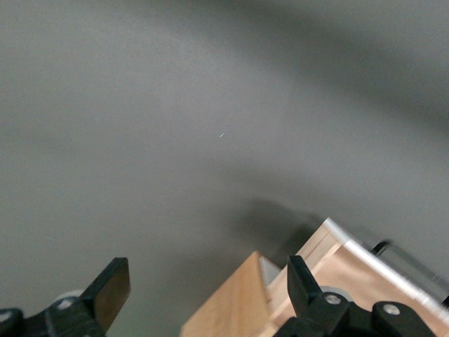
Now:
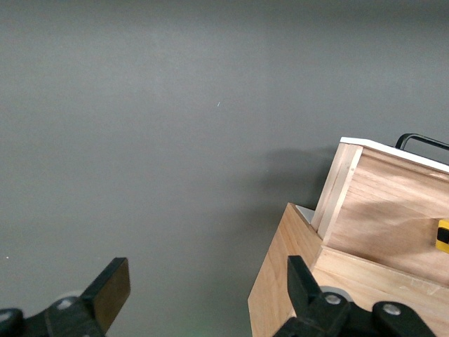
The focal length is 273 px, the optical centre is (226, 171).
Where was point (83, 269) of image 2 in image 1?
[31, 244]
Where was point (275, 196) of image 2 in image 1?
[244, 240]
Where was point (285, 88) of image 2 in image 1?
[292, 144]
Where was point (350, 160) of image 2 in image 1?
[325, 250]
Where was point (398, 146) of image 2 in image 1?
[376, 250]
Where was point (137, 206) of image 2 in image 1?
[106, 202]
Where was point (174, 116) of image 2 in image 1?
[173, 131]
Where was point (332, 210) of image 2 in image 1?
hidden
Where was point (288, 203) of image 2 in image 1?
[254, 252]
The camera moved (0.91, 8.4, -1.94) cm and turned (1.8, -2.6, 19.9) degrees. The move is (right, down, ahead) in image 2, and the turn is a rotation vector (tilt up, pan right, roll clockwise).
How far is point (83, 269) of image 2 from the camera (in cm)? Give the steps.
Same point in image 1: (31, 244)
Lens distortion: small
Corrected for the turn = (31, 244) rotated by (-1.8, 2.6, -19.9) degrees = (84, 310)
Disparity in y = 310 - 269 = 41 px
Pixels from centre = 310 - 171 = 139 px
Depth = (focal length * move down - pixels from centre * move ahead) / disparity = (273 * 8.4 - 139 * (-1.94)) / 41 = (2293.2 - (-269.66)) / 41 = 2562.86 / 41 = 62.5 cm
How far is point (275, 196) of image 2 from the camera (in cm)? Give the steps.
Same point in image 1: (244, 240)
Lens distortion: small
Corrected for the turn = (244, 240) rotated by (-1.8, 2.6, -19.9) degrees = (281, 237)
Disparity in y = 237 - 196 = 41 px
Pixels from centre = 237 - 171 = 66 px
Depth = (focal length * move down - pixels from centre * move ahead) / disparity = (273 * 8.4 - 66 * (-1.94)) / 41 = (2293.2 - (-128.04)) / 41 = 2421.24 / 41 = 59.1 cm
